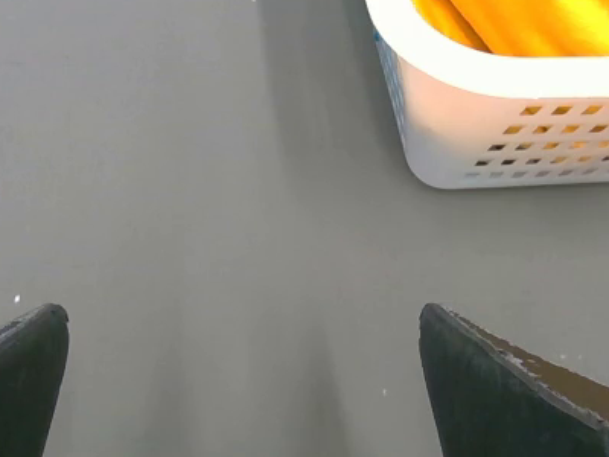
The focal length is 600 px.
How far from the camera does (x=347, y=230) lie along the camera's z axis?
0.864ft

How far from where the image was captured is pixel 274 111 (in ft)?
0.977

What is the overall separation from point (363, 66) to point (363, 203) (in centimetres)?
8.9

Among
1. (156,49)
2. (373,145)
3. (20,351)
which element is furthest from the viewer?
(156,49)

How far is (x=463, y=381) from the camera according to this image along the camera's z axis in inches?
4.83

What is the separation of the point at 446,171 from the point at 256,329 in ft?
0.339

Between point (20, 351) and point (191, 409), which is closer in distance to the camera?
point (20, 351)

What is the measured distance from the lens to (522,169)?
25.3 centimetres

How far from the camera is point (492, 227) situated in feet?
0.886

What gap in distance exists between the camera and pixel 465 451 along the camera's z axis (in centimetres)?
12.2

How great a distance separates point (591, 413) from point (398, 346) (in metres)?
0.152

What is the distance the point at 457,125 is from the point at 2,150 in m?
0.204

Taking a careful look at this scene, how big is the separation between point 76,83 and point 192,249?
0.387ft

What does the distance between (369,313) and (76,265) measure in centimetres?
12.2

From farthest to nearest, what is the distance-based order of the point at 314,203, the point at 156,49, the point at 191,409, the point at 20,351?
the point at 156,49, the point at 314,203, the point at 191,409, the point at 20,351

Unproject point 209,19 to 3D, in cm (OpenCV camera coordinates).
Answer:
(-5.3, -11.7, 33.2)

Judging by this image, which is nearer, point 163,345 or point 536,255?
point 163,345

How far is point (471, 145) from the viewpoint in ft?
0.756

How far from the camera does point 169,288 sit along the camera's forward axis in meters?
0.241

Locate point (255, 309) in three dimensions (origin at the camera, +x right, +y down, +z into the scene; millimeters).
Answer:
(-20, 33, 239)

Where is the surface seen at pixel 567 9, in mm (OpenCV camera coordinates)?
(84, -70, 197)

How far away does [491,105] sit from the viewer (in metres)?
0.189

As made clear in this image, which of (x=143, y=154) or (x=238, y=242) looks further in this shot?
(x=143, y=154)
